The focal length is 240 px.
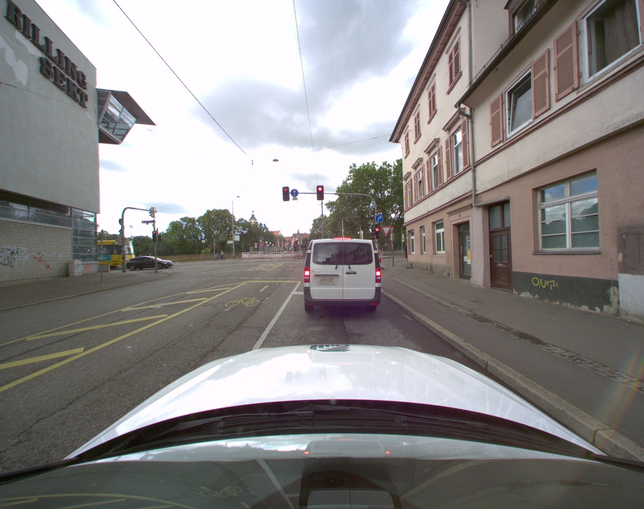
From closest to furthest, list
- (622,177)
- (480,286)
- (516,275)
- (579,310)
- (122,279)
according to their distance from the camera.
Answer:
(622,177) → (579,310) → (516,275) → (480,286) → (122,279)

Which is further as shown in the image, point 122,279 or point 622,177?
point 122,279

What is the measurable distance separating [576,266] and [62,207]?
26.0 metres

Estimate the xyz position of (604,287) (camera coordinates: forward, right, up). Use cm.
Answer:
(511, 588, -73)

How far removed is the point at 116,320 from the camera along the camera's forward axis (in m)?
5.62

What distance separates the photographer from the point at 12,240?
511 inches

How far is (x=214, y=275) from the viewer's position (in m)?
15.7

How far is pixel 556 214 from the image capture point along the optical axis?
632 centimetres

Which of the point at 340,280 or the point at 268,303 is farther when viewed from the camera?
the point at 268,303

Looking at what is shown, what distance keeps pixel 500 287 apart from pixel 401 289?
347 cm

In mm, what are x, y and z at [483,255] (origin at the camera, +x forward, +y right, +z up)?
(9049, 5883, -75)

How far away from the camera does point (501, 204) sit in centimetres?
831

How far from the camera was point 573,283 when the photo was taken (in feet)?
18.8

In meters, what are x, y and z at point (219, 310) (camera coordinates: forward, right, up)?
(6.44, -2.87, -1.51)

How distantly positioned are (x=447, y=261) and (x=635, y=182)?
25.1 ft

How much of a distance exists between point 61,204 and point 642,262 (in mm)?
24664

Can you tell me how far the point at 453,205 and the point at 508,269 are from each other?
4.09m

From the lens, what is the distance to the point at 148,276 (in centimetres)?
1661

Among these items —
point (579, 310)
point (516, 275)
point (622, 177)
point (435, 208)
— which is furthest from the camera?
point (435, 208)

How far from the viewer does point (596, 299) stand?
527 cm

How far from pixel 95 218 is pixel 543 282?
90.7 feet

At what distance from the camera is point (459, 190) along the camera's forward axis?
10.6 m

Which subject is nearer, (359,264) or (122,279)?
(359,264)
